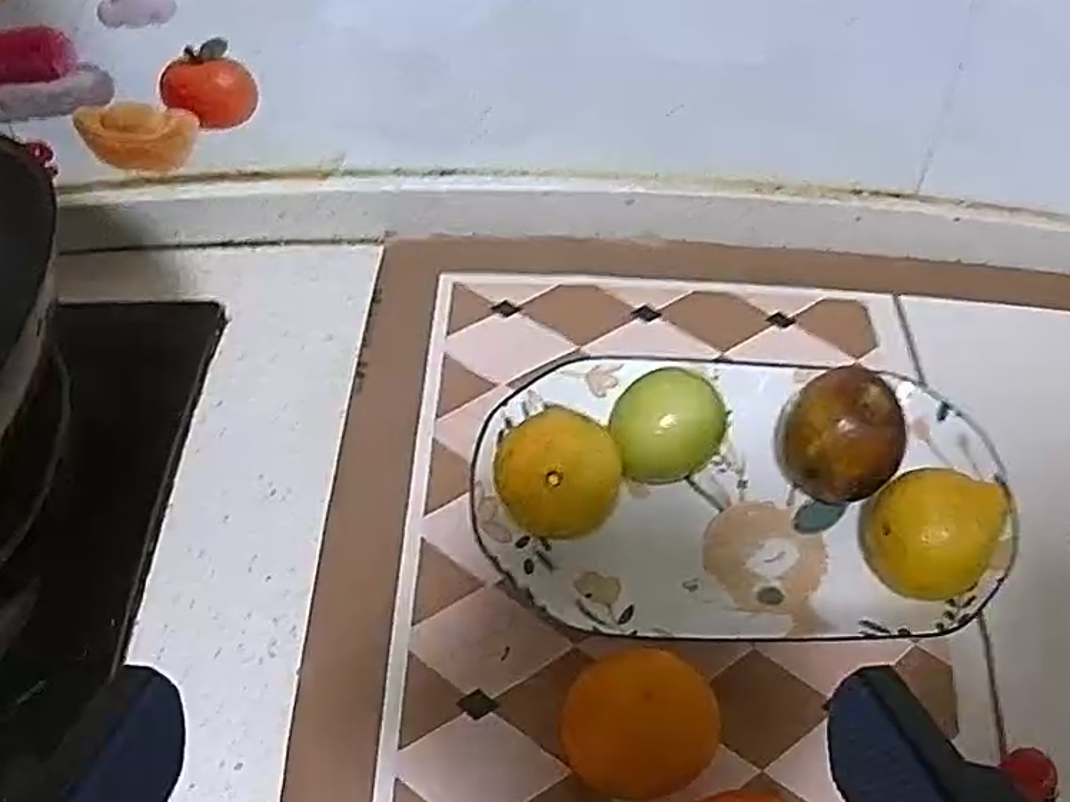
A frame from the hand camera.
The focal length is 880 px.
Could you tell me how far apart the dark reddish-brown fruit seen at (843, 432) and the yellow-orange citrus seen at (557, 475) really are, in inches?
5.4

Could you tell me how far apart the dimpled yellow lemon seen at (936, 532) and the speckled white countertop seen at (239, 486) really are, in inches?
13.4

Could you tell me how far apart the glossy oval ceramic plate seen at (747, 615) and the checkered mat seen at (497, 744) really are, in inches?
4.9

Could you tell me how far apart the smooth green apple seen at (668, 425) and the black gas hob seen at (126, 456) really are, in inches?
11.3

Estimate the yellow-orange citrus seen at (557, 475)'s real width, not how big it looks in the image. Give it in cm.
5.7

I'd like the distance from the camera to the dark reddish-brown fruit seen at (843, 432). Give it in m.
0.384

